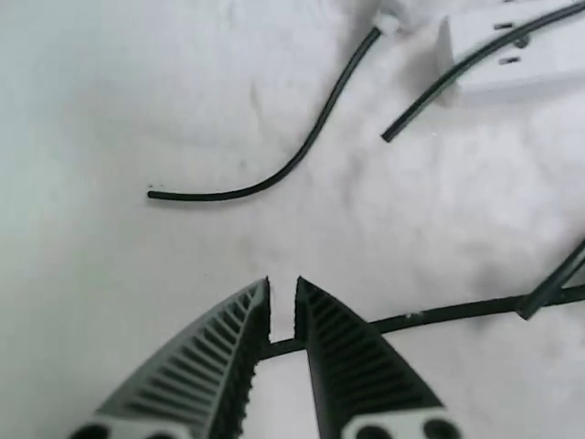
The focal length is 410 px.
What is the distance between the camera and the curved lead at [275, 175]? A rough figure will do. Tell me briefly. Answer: Approximately 15 cm.
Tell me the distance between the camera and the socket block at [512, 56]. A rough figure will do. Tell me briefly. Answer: Approximately 13 cm.
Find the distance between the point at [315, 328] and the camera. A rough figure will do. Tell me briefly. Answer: Close to 11 cm.
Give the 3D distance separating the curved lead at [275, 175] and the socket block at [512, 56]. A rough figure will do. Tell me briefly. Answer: It comes to 9 cm.
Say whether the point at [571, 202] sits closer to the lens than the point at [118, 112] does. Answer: yes
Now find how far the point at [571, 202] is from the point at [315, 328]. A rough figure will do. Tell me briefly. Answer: 10 cm or so.
